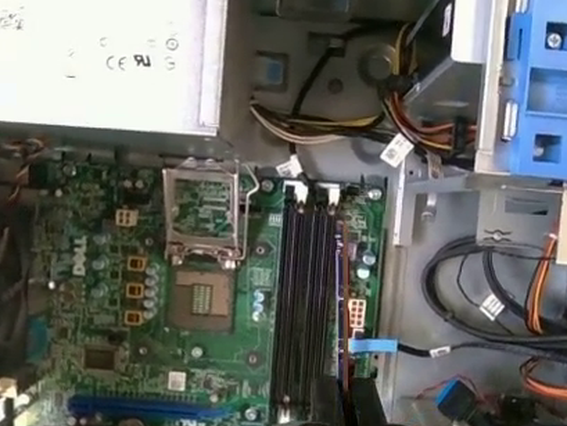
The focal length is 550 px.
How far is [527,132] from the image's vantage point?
212 millimetres

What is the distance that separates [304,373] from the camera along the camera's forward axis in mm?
366

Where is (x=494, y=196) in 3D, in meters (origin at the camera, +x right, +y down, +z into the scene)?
(0.126, -0.010, 0.323)

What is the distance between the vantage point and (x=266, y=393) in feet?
1.223

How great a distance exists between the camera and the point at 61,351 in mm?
376

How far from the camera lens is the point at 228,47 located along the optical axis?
238mm

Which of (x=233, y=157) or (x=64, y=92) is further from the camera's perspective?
(x=233, y=157)

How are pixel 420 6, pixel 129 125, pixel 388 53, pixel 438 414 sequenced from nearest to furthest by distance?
pixel 129 125
pixel 420 6
pixel 438 414
pixel 388 53

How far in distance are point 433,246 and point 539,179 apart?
6.57 inches

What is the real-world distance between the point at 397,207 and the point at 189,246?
14.3cm

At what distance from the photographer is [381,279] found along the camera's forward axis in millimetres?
378

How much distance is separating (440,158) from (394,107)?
0.153ft

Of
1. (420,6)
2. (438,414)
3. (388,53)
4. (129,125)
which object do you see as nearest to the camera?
(129,125)

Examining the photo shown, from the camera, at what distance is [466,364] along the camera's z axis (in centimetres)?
37.6

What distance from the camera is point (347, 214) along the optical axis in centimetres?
36.8

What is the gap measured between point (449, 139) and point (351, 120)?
6.8 cm

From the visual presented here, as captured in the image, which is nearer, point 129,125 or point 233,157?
point 129,125

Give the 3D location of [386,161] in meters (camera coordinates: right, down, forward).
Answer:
(0.065, -0.032, 0.347)

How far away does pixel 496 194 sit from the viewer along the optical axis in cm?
32.3

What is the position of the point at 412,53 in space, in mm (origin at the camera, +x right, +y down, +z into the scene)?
(77, -95, 328)

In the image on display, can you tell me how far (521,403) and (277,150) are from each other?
237mm

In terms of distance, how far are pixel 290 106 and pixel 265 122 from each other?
3.0 cm

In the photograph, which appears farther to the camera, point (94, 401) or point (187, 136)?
point (94, 401)
